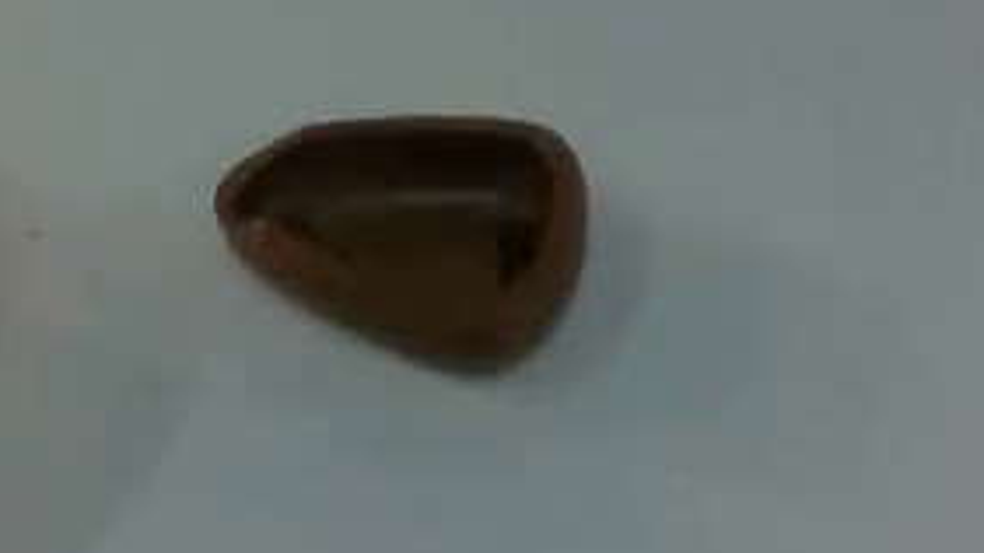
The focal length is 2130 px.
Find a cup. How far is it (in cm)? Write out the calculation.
Location: (407, 236)
Edge pixels: (229, 245), (586, 245)
Size in pixels = 586 - 229 = 357 px
Real size ≈ 8.9 cm
Distance from the camera = focal length × real size / size in pixels = 2130 × 8.9 / 357 = 53.1 cm
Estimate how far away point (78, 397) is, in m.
0.524
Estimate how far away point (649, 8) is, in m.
0.618
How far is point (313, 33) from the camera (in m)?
0.616
